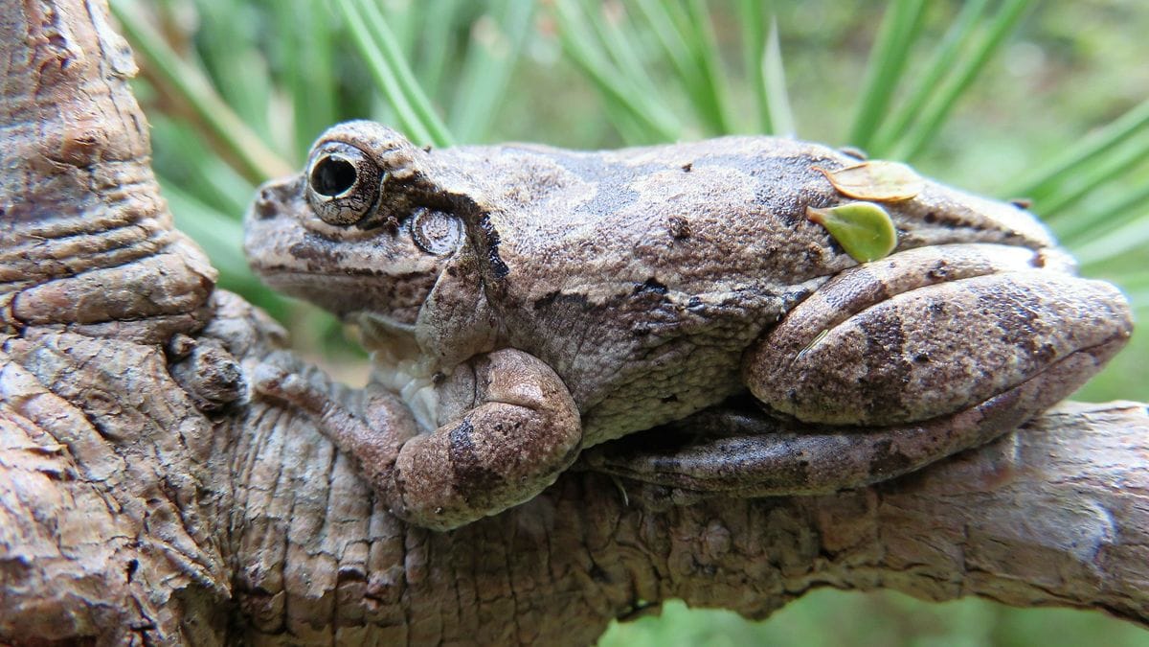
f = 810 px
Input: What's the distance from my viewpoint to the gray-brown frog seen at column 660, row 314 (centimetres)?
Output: It's 3.9 cm away.
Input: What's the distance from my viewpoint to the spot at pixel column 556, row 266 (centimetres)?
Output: It's 4.0 cm away.
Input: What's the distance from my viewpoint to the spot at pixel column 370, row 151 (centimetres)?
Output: It's 4.1 cm away.
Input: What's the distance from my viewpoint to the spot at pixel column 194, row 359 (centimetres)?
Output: It's 3.6 cm away.
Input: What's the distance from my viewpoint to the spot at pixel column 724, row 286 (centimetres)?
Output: It's 3.9 cm away.
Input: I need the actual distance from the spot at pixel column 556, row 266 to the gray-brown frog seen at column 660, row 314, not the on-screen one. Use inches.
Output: Best guess: 0.2 in.
